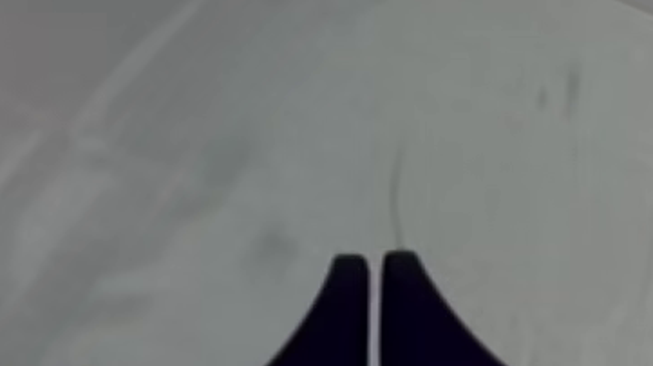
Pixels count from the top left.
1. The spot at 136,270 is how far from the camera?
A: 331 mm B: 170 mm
A: 331 mm
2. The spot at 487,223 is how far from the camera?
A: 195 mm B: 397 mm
B: 397 mm
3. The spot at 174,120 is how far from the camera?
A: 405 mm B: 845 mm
A: 405 mm
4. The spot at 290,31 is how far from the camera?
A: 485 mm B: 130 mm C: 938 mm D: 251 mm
A: 485 mm
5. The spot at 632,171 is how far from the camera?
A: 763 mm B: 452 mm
B: 452 mm
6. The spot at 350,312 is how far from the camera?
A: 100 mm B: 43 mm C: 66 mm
A: 100 mm
